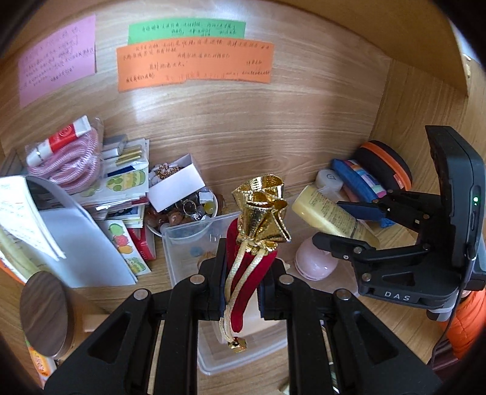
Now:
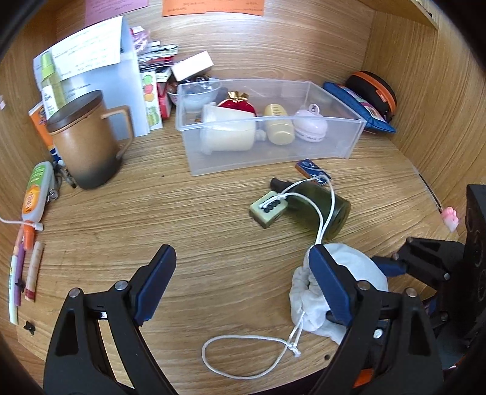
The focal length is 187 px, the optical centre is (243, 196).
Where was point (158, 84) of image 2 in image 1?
[131, 230]
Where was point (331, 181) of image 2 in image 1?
hidden
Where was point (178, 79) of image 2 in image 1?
[158, 209]
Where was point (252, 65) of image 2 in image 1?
[251, 157]
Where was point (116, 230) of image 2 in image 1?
out of view
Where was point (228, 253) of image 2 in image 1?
out of view
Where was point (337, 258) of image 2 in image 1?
out of view
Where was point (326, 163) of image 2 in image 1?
hidden
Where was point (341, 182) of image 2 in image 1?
hidden
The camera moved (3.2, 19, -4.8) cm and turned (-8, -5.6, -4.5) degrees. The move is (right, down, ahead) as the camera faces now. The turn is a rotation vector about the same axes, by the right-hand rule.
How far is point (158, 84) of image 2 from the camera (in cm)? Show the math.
Match in image 1: (131, 230)
Lens distortion: too large to triangulate
Depth ≈ 24.6 cm
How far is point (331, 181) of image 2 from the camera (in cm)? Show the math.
Match in image 1: hidden, so can't triangulate
Depth ≈ 23.9 cm
